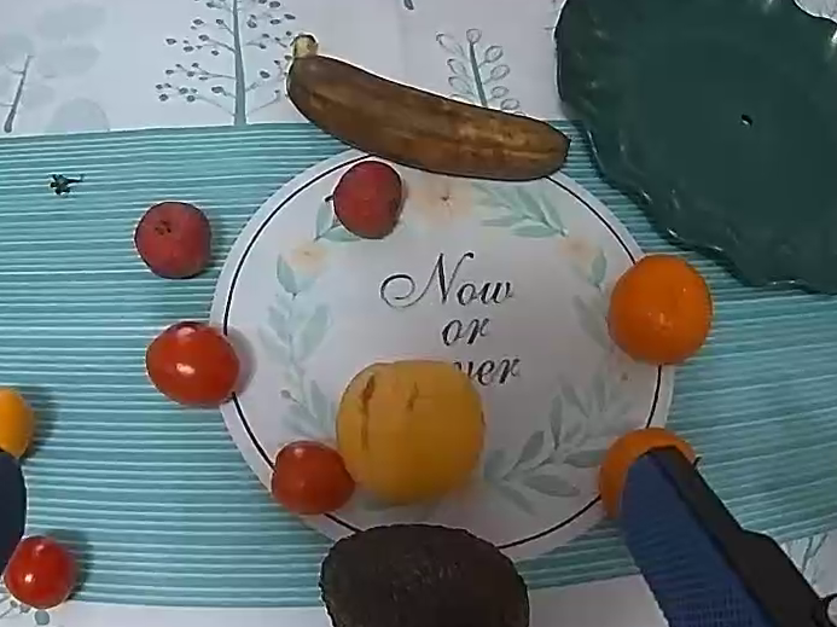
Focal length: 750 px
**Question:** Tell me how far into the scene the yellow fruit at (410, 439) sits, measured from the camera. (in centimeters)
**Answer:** Depth: 23.9 cm.

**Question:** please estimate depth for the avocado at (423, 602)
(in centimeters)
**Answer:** Around 20.3 cm.

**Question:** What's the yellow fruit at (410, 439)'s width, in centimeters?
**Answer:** 5.2 cm or so.

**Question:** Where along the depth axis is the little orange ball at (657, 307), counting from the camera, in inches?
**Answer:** Depth: 11.0 in.

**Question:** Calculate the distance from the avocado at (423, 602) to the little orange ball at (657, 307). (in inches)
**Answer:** roughly 6.1 in

